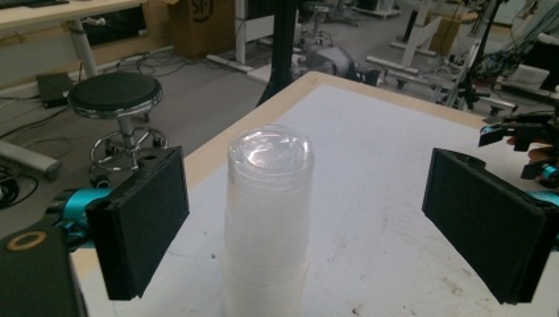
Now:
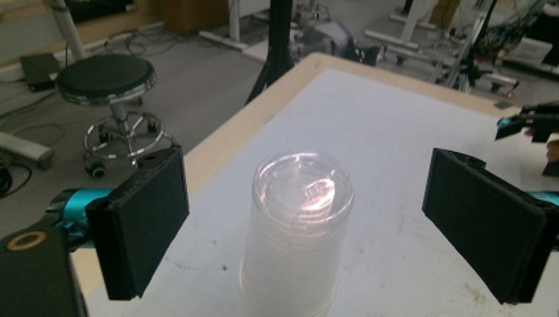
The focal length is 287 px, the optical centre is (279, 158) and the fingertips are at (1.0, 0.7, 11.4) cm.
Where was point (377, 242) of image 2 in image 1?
[361, 238]
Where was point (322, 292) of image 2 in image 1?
[292, 257]
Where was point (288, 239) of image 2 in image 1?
[258, 194]
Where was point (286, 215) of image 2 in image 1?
[254, 172]
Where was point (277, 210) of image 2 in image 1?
[246, 168]
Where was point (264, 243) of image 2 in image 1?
[237, 202]
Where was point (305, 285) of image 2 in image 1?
[274, 245]
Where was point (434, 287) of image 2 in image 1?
[413, 279]
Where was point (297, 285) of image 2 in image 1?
[267, 245]
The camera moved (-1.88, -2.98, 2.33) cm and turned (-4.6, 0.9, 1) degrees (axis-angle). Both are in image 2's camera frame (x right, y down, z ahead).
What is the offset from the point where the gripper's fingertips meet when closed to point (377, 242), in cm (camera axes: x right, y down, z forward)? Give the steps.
Match in image 1: (361, 238)
Lens distortion: small
Without the rotation = (361, 238) rotated by (4.6, -0.9, -1) degrees = (356, 212)
Parallax in y = 212 - 242 = -30 px
Pixels from centre = 212 - 158 = 54 px
Depth = (focal length * move down - pixels from centre * move ahead) / parallax = (287 * (-2.98) - 54 * 2.33) / (-30) = (-855.26 - 125.82) / (-30) = -981.08 / (-30) = 32.7 cm
Right of the camera = (x - centre x) * depth / focal length = (377 - 279) * 32.7 / 287 = 11.2 cm
Down from the camera = (y - centre y) * depth / focal length = (242 - 158) * 32.7 / 287 = 9.6 cm
Offset = (right, down, depth) - fingertips = (11.2, 9.6, 32.7) - (1.0, 0.7, 11.4) = (10.2, 8.9, 21.3) cm
Is that point where the fingertips would close? no
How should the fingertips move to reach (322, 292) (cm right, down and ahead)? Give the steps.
Match in image 1: (292, 257)
Lens distortion: small
Without the rotation = (292, 257) rotated by (4.6, -0.9, -1) degrees = (289, 232)
Parallax in y = 232 - 292 = -60 px
Pixels from centre = 232 - 158 = 74 px
Depth = (focal length * move down - pixels from centre * move ahead) / parallax = (287 * (-2.98) - 74 * 2.33) / (-60) = (-855.26 - 172.42) / (-60) = -1027.68 / (-60) = 17.1 cm
Right of the camera = (x - centre x) * depth / focal length = (322 - 279) * 17.1 / 287 = 2.6 cm
Down from the camera = (y - centre y) * depth / focal length = (292 - 158) * 17.1 / 287 = 8.0 cm
Offset = (right, down, depth) - fingertips = (2.6, 8.0, 17.1) - (1.0, 0.7, 11.4) = (1.6, 7.3, 5.7) cm
Is that point where the fingertips would close? no
